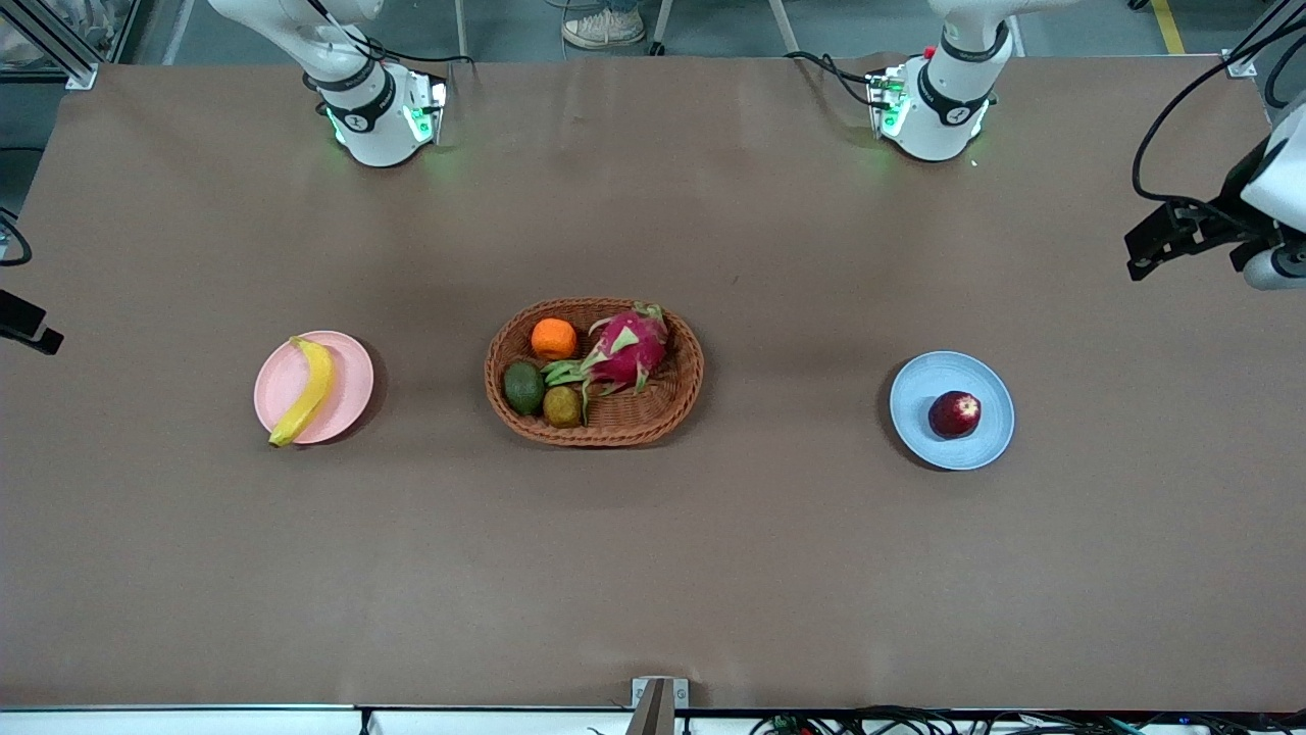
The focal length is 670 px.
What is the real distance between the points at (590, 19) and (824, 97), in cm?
138.4
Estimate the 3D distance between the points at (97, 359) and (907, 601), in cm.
139.0
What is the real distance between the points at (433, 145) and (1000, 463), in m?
1.163
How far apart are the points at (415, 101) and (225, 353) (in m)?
0.579
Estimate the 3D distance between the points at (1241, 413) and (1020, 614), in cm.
50.9
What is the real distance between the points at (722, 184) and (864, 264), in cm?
30.1
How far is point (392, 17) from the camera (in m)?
2.474
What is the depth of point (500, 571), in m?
1.029
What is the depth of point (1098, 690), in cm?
95.2
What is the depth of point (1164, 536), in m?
1.024
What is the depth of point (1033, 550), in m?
1.024
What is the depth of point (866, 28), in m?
2.470
